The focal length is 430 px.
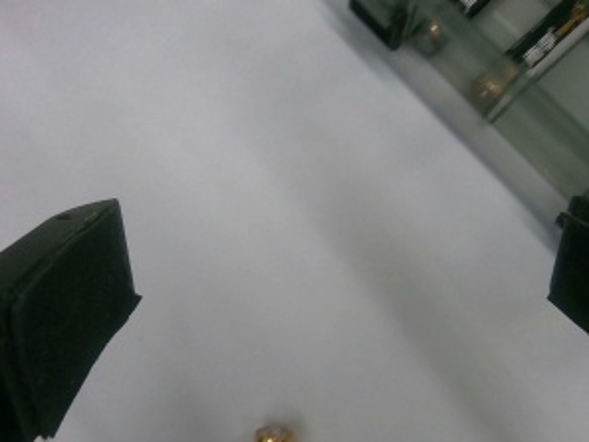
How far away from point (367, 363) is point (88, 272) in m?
0.117

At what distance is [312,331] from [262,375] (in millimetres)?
25

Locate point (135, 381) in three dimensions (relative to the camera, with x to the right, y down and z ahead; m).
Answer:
(-0.062, 0.063, 0.171)

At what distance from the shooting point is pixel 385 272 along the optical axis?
6.56 inches

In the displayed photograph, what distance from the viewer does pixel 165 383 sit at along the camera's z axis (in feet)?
0.556

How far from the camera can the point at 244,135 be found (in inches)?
7.06

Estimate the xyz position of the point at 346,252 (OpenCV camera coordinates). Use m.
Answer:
(0.020, 0.012, 0.169)

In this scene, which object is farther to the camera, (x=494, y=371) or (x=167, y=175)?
(x=167, y=175)

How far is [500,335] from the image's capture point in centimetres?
15.9

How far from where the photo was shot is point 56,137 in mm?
187

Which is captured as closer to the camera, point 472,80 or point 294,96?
point 472,80

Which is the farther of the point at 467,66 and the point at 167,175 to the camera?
the point at 167,175

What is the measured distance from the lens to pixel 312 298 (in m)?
0.168

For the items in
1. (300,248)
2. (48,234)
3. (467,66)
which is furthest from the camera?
(300,248)

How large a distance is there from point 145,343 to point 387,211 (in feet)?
0.358

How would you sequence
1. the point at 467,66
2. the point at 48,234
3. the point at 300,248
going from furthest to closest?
1. the point at 300,248
2. the point at 467,66
3. the point at 48,234

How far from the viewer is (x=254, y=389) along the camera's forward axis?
0.544 feet

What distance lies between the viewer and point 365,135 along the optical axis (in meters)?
0.174

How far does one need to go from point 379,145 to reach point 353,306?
6.5cm

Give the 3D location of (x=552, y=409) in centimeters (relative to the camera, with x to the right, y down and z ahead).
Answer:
(9.4, 6.9, 15.4)

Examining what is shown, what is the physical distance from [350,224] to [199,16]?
11.2 cm

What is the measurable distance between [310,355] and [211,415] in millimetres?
44

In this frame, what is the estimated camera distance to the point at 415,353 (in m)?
0.162
